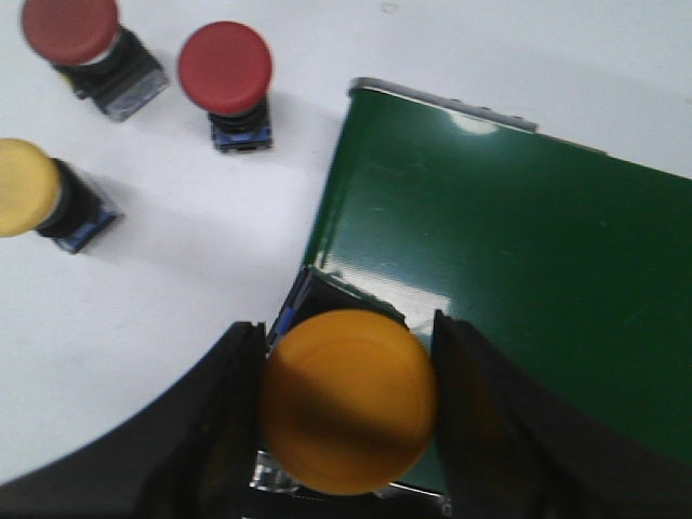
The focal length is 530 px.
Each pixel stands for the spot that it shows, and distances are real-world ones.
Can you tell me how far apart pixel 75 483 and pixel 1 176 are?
0.183m

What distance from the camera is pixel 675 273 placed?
22.7cm

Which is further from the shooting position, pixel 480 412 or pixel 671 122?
pixel 671 122

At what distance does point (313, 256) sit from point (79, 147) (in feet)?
0.506

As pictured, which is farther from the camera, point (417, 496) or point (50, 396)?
point (50, 396)

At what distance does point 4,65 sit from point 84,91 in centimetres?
7.6

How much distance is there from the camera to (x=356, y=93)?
227 millimetres

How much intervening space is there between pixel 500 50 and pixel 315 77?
0.351 ft

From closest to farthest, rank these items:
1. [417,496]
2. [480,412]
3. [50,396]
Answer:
[480,412] < [417,496] < [50,396]

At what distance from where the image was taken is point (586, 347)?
22.2 cm

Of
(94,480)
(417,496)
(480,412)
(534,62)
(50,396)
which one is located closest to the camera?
(94,480)

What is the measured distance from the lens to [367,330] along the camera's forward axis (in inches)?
4.45

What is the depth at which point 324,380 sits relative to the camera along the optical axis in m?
0.110

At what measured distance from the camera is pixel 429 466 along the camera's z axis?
0.695ft

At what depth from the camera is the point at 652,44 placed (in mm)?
312

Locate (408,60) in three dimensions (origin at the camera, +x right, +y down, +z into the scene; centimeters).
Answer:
(3.5, -9.9, 30.0)

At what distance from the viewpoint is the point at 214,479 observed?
0.277ft

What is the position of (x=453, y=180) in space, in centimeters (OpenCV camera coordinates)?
(4.5, -2.3, 22.4)

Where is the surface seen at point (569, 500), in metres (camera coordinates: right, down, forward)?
(0.027, 0.032, 0.065)

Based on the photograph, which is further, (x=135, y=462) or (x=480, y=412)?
(x=480, y=412)

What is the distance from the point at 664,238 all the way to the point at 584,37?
142mm

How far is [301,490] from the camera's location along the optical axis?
211mm

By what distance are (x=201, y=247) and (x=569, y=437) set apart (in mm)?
236
